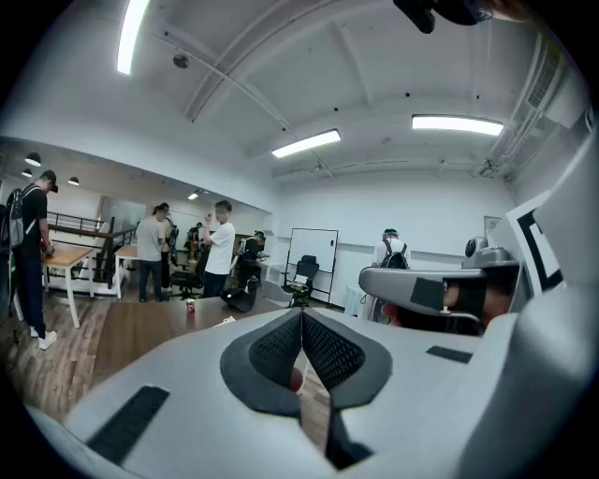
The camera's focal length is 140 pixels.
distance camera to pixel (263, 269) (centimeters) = 414.7
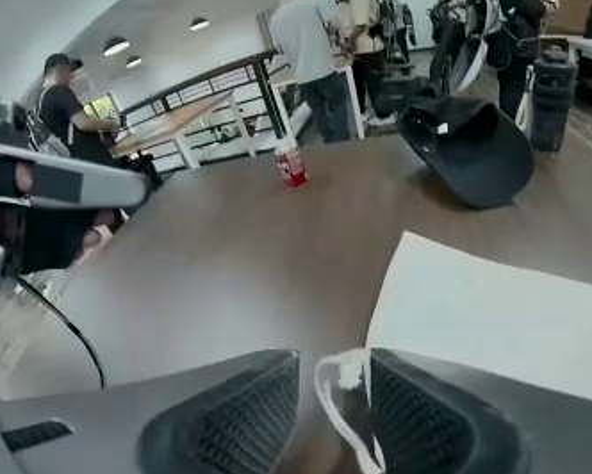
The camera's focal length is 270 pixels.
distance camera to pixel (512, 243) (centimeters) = 29.1
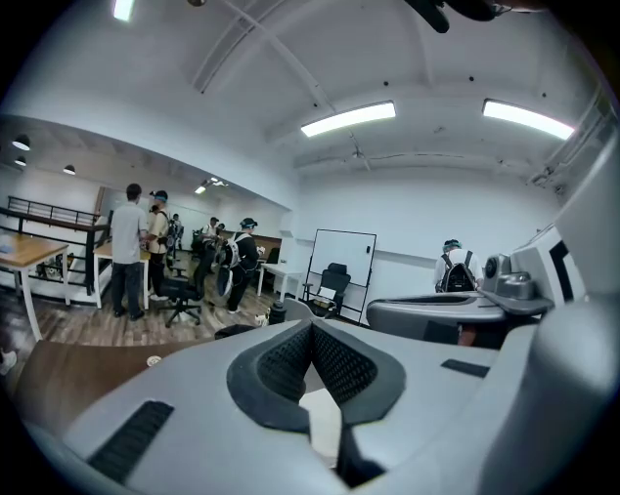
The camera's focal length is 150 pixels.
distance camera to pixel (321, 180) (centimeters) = 329.8
